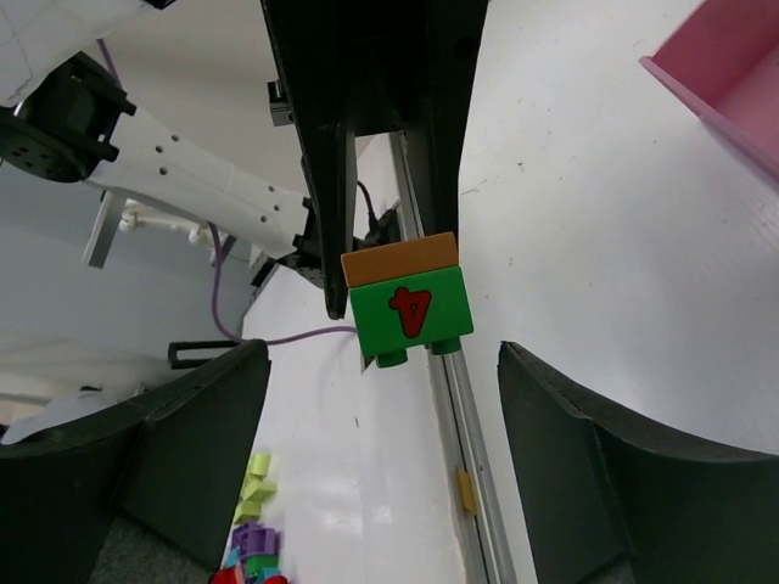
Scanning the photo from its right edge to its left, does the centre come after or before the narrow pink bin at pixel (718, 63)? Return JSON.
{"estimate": "after"}
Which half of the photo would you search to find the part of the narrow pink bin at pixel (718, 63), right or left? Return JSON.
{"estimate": "right"}
